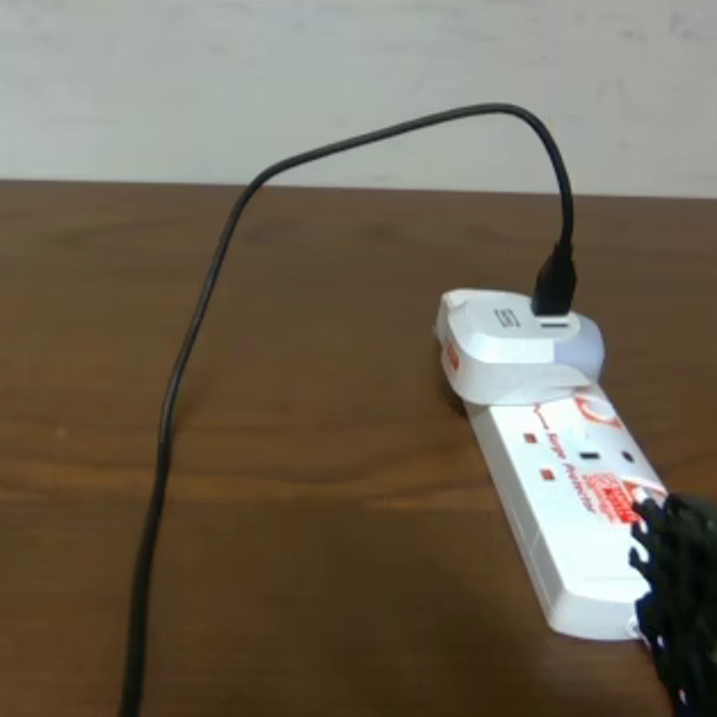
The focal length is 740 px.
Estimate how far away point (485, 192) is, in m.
0.601
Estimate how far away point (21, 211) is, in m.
0.562
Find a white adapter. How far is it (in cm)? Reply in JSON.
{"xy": [574, 476], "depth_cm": 30.3}
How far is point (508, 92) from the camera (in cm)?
57.8
